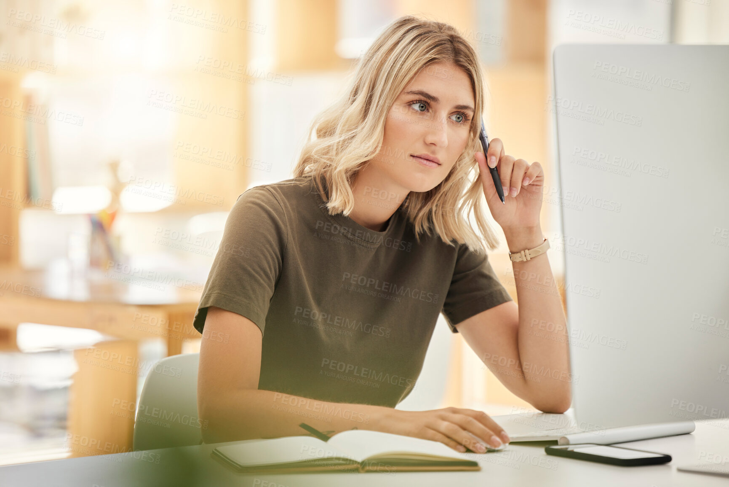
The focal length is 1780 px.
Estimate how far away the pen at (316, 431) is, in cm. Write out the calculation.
Edge pixels: (299, 424), (328, 439)
Physical span across the line of sight ≈ 3.9 cm
Apparent span = √((328 - 299)² + (439 - 424)²) = 33 px
Distance = focal length × physical span / apparent span = 1780 × 3.9 / 33 = 210.4 cm
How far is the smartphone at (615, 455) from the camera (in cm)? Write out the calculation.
Edge pixels: (547, 446), (666, 463)
Physical span across the line of sight ≈ 13.9 cm
Apparent span = √((666 - 547)² + (463 - 446)²) = 120 px
Distance = focal length × physical span / apparent span = 1780 × 13.9 / 120 = 206.2 cm
